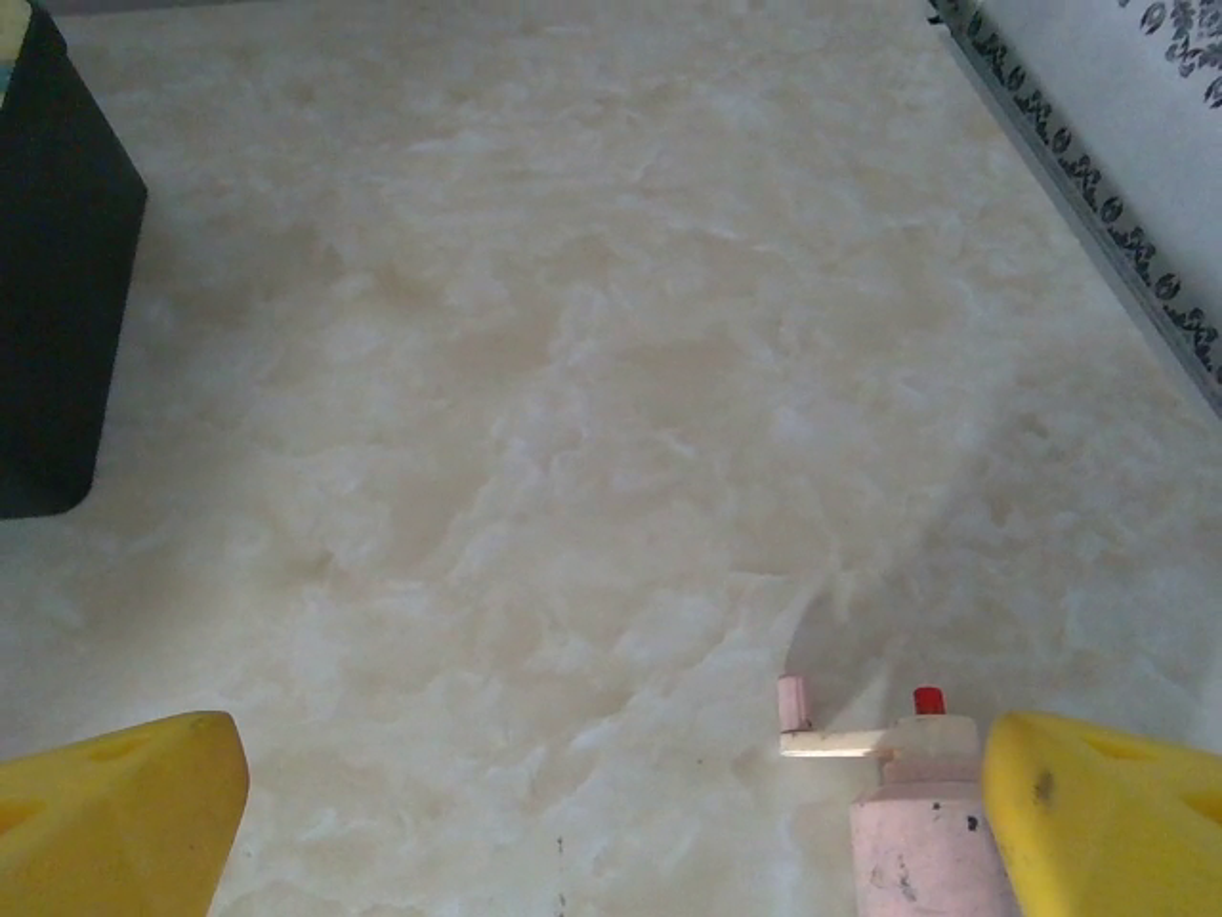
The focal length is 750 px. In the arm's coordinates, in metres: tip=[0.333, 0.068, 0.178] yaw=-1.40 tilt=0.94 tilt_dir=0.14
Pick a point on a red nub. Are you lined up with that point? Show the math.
Red nub: at (927, 698)
Spot straight below the gripper: (588, 822)
Error right in the picture ~ 0.107 m
Error up in the picture ~ 0.034 m
Picture right, in the arm's axes = (cos(yaw), sin(yaw)) = (cos(-1.40), sin(-1.40)) = (0.170, -0.985)
Picture up, in the arm's axes = (-sin(yaw), cos(yaw)) = (0.985, 0.170)
Move = error right * picture right + error up * picture up = 0.107 * (0.170, -0.985) + 0.034 * (0.985, 0.170) = (0.052, -0.100) m
New position = tip + move = (0.333, 0.068) + (0.052, -0.100) = (0.385, -0.032) m
Length of the move = sqrt(0.052**2 + (-0.100)**2) = 0.113 m
Lined up (within 0.02 m)? 0.113 >= 0.02, so no
